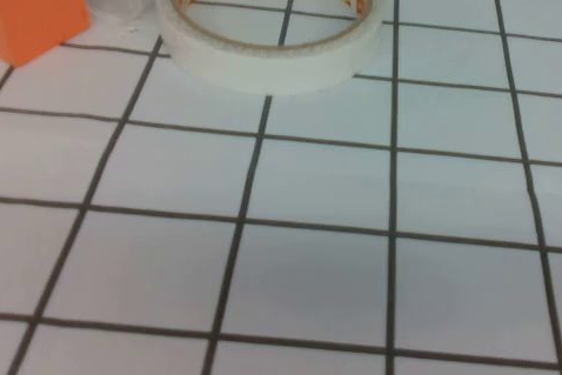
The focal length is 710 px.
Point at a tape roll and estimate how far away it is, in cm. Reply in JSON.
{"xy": [249, 68], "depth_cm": 27.5}
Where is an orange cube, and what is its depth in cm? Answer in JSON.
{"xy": [40, 6], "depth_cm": 26.6}
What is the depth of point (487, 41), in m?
0.316
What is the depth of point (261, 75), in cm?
27.5
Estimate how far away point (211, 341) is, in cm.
19.6
